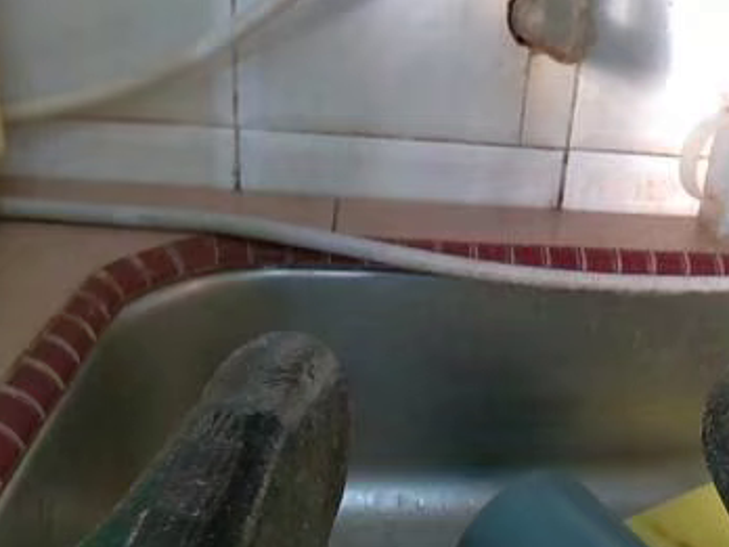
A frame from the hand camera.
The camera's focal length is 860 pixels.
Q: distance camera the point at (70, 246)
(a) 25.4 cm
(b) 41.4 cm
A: b
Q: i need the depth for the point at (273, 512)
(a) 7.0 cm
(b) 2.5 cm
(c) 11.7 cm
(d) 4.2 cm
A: a
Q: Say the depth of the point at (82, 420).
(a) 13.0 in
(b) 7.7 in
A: a
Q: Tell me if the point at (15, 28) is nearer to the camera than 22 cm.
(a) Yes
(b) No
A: b
